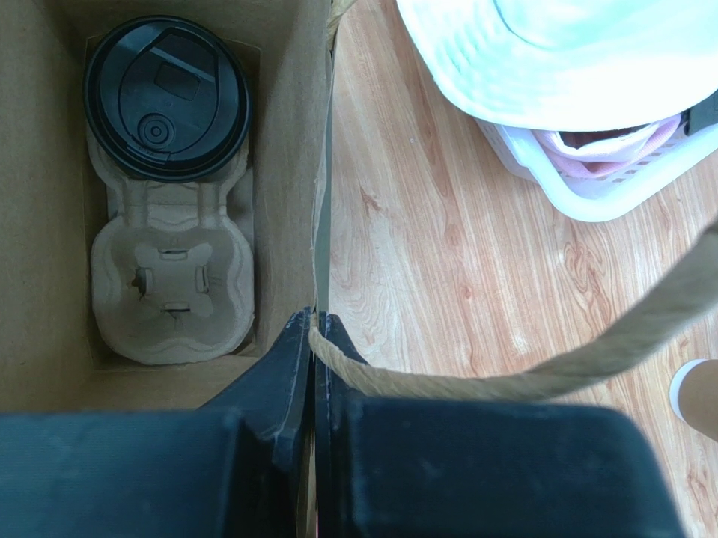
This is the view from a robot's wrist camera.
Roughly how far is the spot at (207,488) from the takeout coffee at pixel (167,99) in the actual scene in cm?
24.2
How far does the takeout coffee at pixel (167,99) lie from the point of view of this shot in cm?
23.4
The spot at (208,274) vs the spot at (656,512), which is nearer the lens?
spot at (656,512)
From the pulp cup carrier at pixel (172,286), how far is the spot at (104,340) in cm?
5.8
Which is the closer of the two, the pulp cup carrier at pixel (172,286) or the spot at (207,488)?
spot at (207,488)
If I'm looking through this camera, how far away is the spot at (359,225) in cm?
38.9
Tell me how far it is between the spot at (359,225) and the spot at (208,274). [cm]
15.1
